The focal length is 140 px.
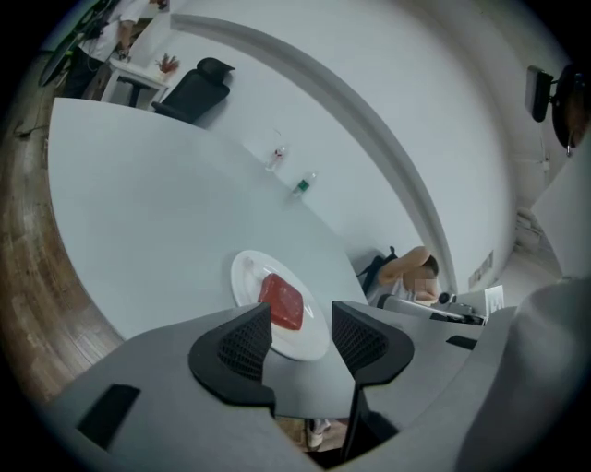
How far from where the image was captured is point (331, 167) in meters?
0.889

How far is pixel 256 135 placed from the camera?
0.828m

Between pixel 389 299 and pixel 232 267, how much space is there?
0.605ft

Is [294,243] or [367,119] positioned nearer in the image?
[294,243]

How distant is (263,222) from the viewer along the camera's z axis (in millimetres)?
306

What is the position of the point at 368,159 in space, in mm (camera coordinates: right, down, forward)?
(498, -531, 852)

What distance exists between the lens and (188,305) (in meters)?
0.094

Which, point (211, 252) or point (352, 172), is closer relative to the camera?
point (211, 252)

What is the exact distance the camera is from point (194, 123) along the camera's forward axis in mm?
772

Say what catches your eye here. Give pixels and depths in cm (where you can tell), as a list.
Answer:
- glass [278, 153]
- bottle [303, 184]: 89.1 cm
- plate [245, 275]: 15.9 cm
- meat [282, 301]: 16.2 cm

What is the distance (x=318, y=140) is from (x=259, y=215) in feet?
2.676

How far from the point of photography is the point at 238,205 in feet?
0.922

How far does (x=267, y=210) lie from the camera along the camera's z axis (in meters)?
0.367

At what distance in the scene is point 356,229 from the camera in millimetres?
1039

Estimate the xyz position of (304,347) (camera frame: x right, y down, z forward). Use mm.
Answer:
(7, 134, 138)

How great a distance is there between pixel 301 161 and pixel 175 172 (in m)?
0.830

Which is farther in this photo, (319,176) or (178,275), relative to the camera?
(319,176)

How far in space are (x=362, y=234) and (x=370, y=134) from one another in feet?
2.475
